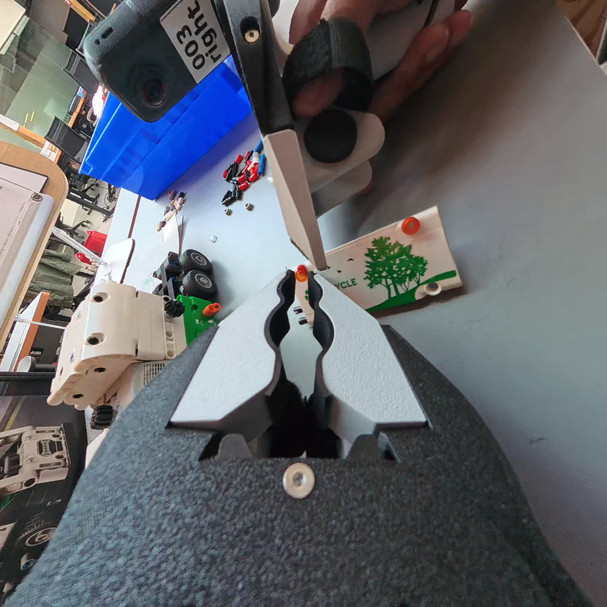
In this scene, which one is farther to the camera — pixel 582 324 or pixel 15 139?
pixel 15 139

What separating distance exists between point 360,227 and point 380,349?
10.8cm

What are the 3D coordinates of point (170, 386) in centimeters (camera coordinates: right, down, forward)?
(-3.8, 2.4, 7.3)

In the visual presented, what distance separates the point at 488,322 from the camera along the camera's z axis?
0.375ft

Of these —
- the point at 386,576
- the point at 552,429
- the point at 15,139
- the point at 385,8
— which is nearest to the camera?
the point at 386,576

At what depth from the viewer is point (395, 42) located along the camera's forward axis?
0.135m

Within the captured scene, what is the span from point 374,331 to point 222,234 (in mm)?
236

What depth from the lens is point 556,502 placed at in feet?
0.291

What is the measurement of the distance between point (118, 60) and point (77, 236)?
254.43 inches

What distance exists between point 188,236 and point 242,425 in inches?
12.74

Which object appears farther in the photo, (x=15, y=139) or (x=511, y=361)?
(x=15, y=139)

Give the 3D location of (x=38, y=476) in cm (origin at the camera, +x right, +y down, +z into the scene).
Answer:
(-31.2, 20.4, 30.0)

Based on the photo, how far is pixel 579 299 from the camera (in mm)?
99

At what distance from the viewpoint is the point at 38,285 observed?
252.2 cm

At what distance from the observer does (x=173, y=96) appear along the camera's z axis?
170mm

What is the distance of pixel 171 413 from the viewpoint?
66 mm

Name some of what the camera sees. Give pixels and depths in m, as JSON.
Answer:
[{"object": "panel", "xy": [394, 262], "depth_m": 0.132}, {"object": "blue bin", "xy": [170, 137], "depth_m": 0.345}, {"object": "small orange round stud", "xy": [301, 274], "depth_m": 0.148}, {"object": "wheeled chassis", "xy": [193, 272], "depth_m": 0.245}]

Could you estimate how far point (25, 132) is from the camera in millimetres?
4348
